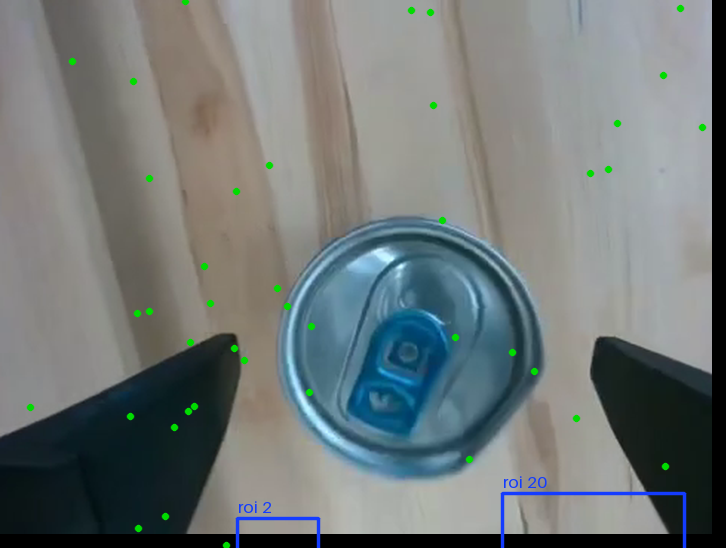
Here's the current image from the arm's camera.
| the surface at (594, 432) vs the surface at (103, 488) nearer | The surface at (103, 488). |
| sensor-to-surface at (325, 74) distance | 21.9 cm. |
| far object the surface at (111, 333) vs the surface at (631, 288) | The surface at (631, 288). |
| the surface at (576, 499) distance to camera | 23.6 cm. |
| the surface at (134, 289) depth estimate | 23.2 cm. |
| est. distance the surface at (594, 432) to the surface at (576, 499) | 3.6 cm. |
